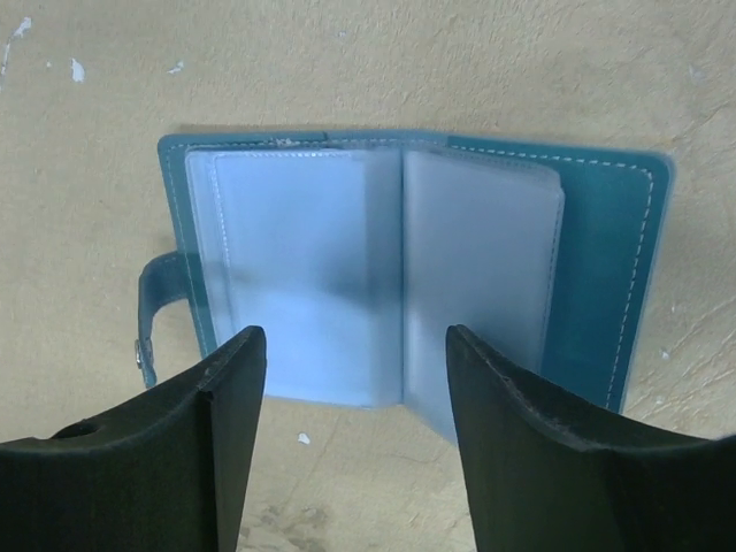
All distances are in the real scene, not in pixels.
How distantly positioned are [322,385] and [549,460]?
0.444 ft

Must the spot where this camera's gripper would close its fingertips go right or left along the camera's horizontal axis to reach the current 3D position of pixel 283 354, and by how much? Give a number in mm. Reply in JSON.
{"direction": "left", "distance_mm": 29}

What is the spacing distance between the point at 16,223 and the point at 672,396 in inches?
10.16

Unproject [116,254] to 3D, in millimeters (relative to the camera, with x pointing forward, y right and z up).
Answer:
(194, -99, 8)

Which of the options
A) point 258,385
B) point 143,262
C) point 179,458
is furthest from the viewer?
point 143,262

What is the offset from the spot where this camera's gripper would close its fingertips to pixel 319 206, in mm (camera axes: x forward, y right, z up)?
(14, -12, 40)

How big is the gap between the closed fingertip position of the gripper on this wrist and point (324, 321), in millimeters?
35

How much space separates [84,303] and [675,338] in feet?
0.74

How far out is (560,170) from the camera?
0.15m

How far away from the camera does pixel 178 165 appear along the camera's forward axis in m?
0.17

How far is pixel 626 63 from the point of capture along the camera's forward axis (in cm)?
14.0

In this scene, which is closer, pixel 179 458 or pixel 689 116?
pixel 179 458

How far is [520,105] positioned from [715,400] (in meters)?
0.12

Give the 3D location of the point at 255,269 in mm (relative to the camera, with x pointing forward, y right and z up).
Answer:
(177, -40, 2)

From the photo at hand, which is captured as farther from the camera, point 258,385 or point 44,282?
point 44,282

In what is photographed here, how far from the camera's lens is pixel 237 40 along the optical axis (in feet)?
0.51

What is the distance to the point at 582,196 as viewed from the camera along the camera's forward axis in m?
0.15

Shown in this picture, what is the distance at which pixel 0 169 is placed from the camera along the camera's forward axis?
0.19 metres

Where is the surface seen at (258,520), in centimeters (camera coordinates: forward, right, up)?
(24.3, -5.4, -12.1)

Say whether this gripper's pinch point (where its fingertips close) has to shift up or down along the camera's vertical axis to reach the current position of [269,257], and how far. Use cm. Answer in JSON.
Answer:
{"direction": "up", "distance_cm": 2.4}

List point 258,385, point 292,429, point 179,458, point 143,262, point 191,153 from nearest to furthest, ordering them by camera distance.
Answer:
point 179,458 → point 258,385 → point 191,153 → point 143,262 → point 292,429

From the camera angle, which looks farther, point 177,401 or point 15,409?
point 15,409

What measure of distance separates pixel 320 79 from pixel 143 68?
0.198 ft

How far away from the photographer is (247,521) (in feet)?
0.80

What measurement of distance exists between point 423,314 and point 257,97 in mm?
91

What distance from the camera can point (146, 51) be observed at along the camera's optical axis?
16.1 cm

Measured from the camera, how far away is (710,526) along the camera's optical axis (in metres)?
0.04
